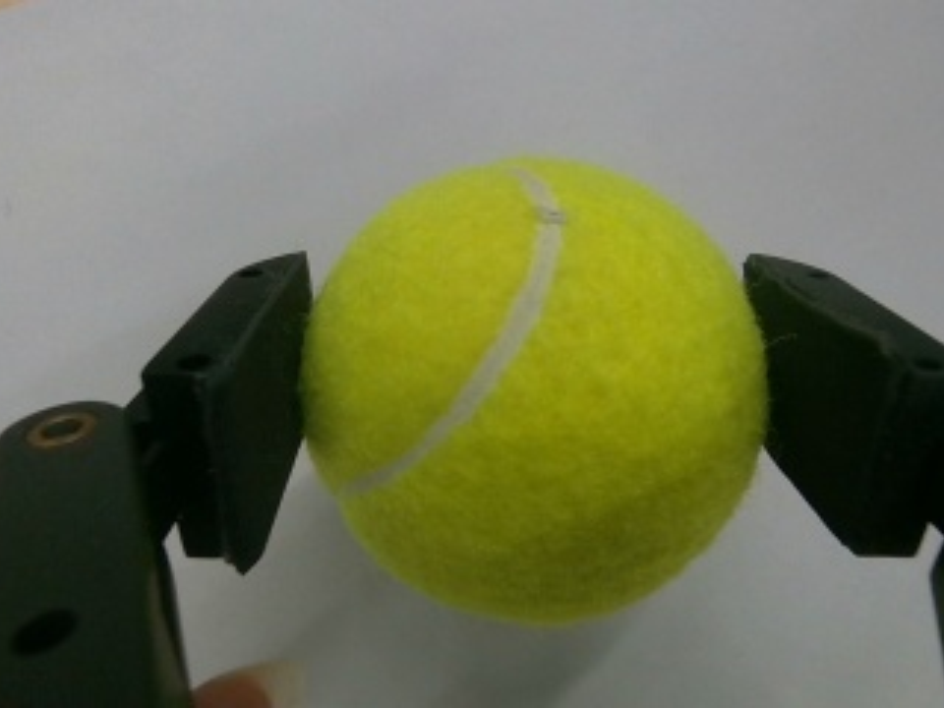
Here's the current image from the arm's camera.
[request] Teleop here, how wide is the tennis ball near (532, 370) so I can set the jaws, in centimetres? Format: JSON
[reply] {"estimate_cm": 5.5}
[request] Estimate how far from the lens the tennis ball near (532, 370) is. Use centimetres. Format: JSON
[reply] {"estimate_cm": 6.1}
